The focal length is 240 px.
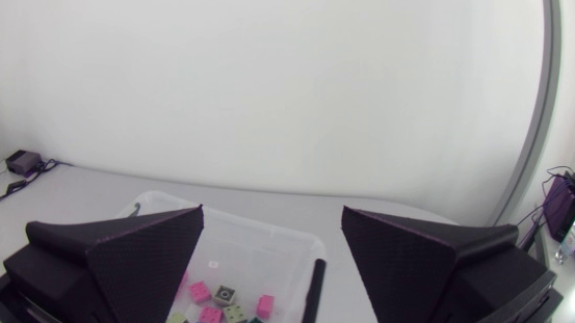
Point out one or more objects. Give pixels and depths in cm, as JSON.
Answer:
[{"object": "bricks", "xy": [227, 300], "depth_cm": 34.0}, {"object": "container", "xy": [265, 235], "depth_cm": 30.2}]

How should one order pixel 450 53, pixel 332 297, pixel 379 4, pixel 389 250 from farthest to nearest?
pixel 450 53, pixel 379 4, pixel 332 297, pixel 389 250

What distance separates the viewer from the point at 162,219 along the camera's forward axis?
0.068 metres

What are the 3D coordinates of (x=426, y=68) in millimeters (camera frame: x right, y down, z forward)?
(367, -238, 505)

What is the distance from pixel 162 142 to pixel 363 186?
59.0cm

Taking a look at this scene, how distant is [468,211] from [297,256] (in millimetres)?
863

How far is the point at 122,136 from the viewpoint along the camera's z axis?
58.3cm

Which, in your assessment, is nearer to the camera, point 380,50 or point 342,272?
point 342,272

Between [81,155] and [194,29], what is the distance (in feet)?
2.031

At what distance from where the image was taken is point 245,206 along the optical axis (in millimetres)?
600

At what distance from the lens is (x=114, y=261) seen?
0.043 metres

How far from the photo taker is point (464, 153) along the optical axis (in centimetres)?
62.5

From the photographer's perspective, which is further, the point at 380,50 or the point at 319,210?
the point at 319,210

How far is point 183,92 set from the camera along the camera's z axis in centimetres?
53.3

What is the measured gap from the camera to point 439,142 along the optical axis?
60.7 cm

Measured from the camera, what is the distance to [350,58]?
0.501 metres

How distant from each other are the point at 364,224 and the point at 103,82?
0.738 meters

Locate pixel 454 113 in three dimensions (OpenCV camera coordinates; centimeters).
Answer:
(49.8, -13.5, 56.3)
